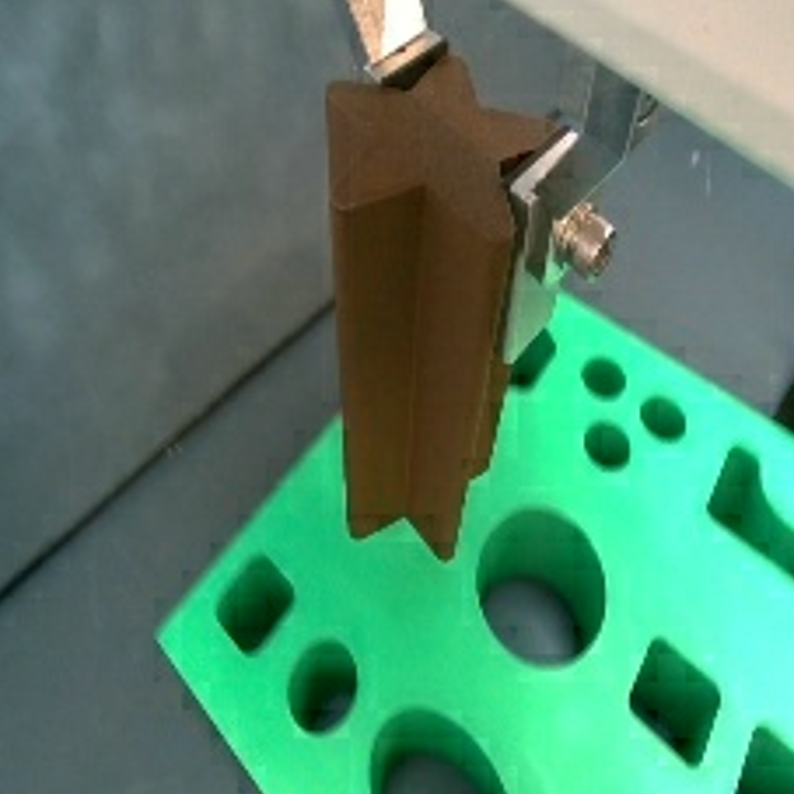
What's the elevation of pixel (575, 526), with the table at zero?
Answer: around 4.8 centimetres
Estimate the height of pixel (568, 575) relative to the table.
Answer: around 2.1 centimetres
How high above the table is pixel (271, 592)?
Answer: around 3.0 centimetres
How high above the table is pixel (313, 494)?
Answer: around 4.9 centimetres
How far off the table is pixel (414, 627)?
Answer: around 4.8 centimetres
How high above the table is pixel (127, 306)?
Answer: around 5.3 centimetres
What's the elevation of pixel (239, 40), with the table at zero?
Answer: around 11.1 centimetres
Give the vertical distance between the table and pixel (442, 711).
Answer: around 4.8 centimetres
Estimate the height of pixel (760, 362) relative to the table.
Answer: around 0.0 centimetres
